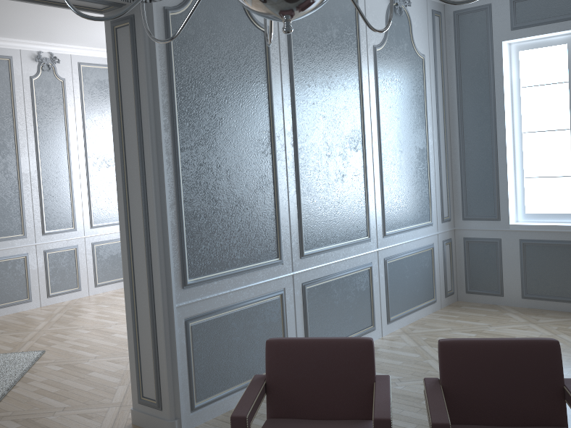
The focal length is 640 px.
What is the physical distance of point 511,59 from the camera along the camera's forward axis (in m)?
5.56

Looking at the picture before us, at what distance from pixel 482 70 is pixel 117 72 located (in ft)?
11.4

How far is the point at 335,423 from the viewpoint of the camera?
255 cm

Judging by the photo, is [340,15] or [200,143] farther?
[340,15]

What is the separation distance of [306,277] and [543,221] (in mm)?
2513

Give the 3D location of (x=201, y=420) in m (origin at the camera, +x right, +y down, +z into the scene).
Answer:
(-0.45, 1.10, 3.43)

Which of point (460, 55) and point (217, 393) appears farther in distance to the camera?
point (460, 55)

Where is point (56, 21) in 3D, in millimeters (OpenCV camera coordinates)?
(-2058, -1735, 5666)

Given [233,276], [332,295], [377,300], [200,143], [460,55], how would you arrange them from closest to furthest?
[200,143] < [233,276] < [332,295] < [377,300] < [460,55]

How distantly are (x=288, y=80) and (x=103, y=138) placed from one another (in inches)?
151

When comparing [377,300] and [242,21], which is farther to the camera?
[377,300]

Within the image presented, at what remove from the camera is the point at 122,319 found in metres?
5.88

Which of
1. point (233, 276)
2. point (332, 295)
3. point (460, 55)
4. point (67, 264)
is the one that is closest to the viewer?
point (233, 276)

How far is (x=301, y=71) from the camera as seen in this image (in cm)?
409

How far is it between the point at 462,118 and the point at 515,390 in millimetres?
3622

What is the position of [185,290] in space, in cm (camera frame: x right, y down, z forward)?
(-52, 39, 333)

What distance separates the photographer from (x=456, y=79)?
5.71 metres

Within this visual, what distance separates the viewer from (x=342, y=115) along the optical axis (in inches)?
175

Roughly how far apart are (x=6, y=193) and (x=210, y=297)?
377cm

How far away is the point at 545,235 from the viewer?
538cm

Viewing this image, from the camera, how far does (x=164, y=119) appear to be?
3213 millimetres

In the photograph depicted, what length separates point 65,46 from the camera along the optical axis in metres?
6.76

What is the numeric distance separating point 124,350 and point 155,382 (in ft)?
5.54
